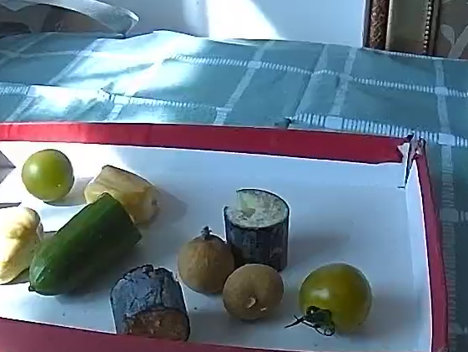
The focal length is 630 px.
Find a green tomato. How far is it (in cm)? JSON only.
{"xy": [46, 175], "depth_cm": 38.3}
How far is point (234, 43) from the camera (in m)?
0.627
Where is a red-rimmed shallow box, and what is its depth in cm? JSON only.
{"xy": [357, 209], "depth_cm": 38.5}
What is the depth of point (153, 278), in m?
0.288
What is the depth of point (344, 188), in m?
0.401
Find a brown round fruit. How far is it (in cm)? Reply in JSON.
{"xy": [254, 288], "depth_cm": 30.2}
